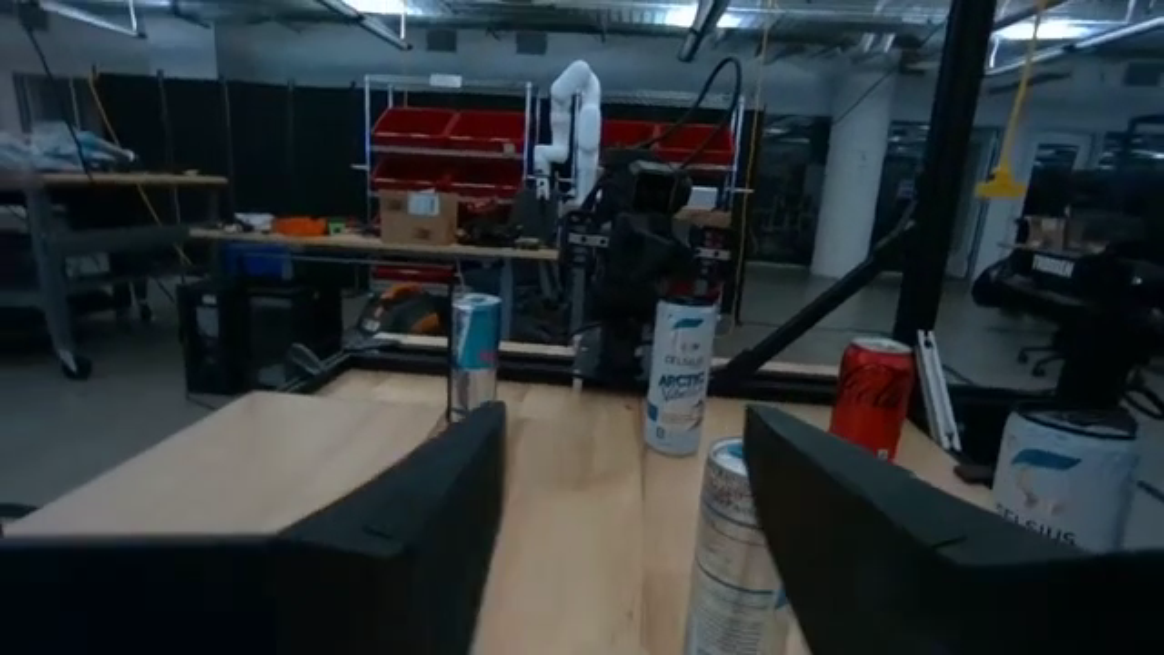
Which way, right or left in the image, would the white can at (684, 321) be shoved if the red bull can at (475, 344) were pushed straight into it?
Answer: right
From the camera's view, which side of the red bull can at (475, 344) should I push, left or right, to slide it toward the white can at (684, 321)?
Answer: left
